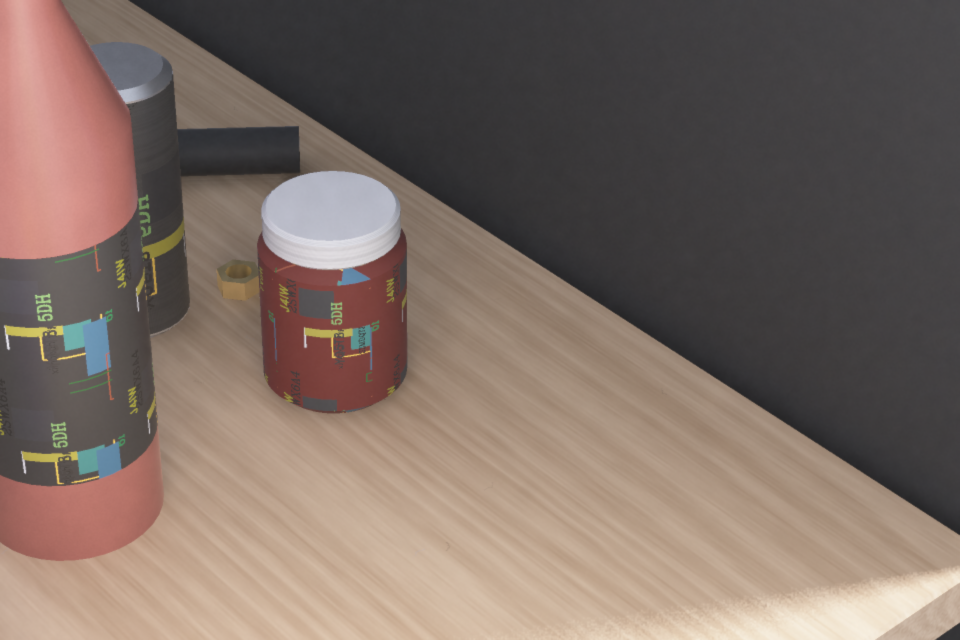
The scene depth at pixel (496, 327) is 1050 millimeters.
The distance between the lens and the nut at pixel (238, 279) is 1062 millimeters.
The straight-line distance between pixel (298, 296) and the nut at pixel (238, 279) is 116 millimeters.
